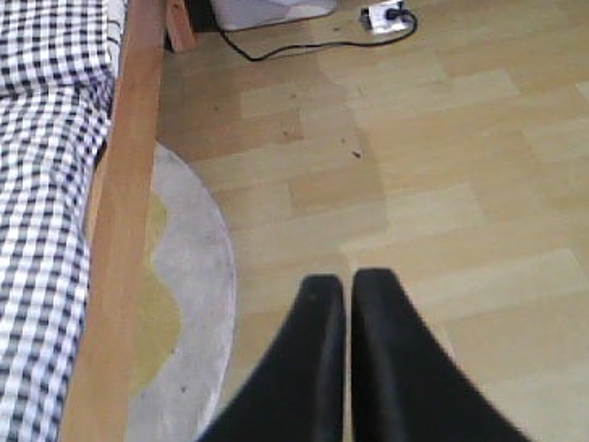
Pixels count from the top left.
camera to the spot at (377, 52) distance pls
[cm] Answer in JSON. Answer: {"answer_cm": 195}
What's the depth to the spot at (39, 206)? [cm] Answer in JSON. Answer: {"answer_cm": 90}
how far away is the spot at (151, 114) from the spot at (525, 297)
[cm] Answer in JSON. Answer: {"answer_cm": 70}
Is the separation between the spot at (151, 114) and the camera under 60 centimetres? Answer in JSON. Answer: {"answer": false}
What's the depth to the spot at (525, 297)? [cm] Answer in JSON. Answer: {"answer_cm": 129}
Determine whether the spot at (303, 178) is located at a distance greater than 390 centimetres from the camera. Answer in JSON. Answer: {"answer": false}
